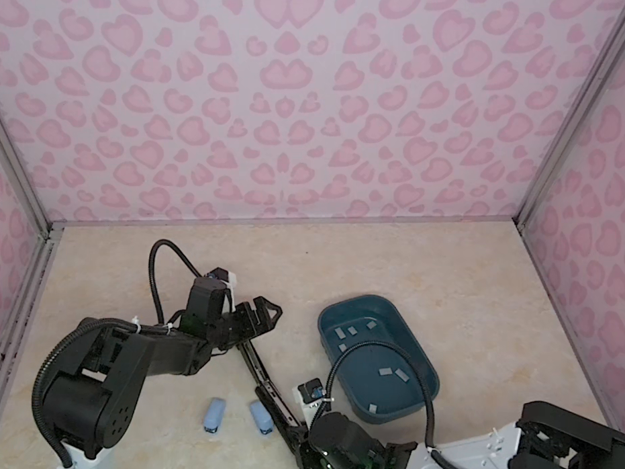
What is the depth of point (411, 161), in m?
1.14
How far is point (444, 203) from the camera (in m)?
1.23
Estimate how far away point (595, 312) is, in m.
1.03
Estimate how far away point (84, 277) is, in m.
1.14
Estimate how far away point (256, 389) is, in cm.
94.4
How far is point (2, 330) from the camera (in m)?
1.10
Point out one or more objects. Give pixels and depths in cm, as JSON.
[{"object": "teal plastic tray", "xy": [376, 379], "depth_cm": 96.0}]
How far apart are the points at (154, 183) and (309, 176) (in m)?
0.36
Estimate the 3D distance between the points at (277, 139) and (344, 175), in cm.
18.6
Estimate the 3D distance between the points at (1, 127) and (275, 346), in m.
0.72
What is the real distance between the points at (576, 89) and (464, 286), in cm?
45.0
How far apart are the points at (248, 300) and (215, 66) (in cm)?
48.0
